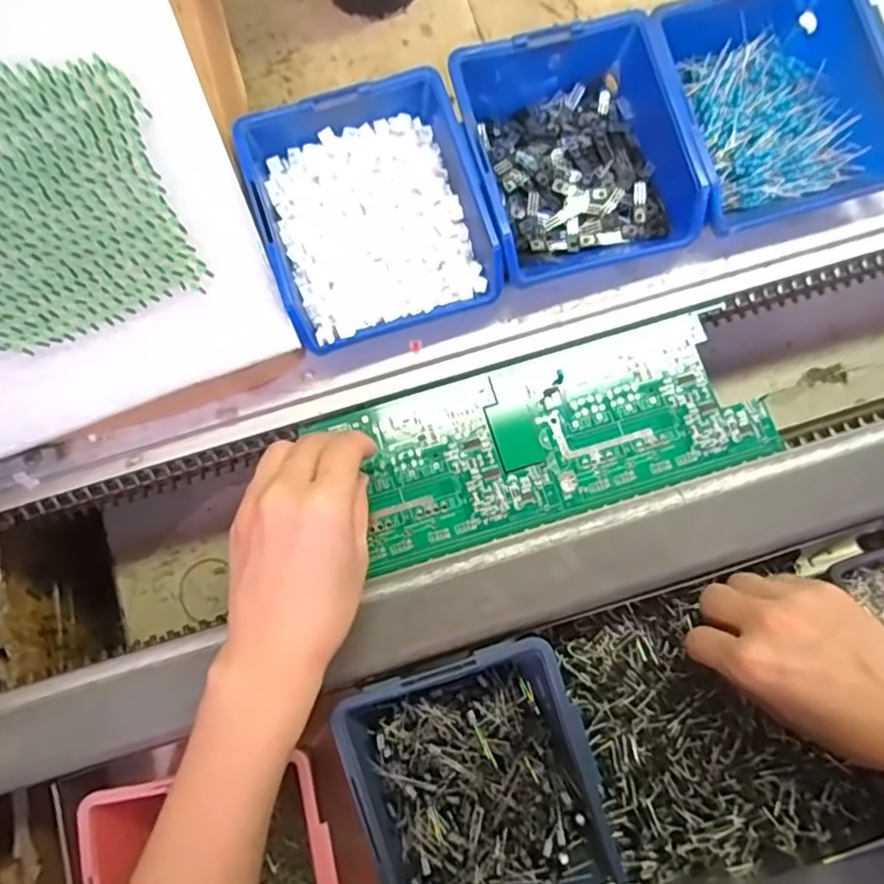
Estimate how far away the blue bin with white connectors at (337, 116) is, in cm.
36.1
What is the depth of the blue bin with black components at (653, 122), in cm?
37.2
